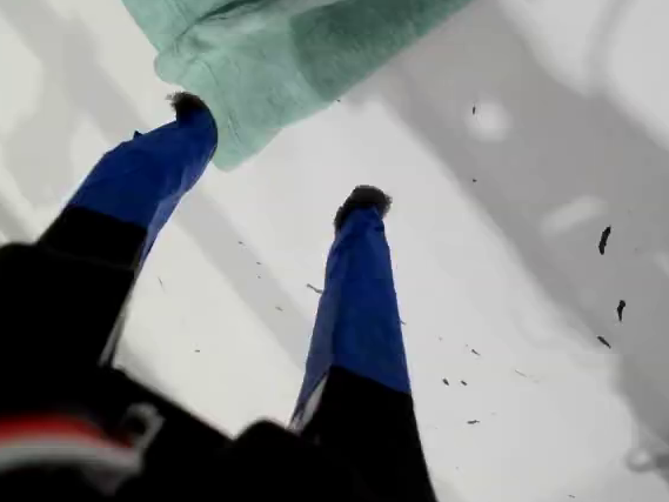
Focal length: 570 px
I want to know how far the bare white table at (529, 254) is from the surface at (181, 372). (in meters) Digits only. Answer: 0.258
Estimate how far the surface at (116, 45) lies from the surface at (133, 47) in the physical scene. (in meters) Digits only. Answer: 0.009
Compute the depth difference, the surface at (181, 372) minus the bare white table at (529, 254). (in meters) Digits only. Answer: 0.169
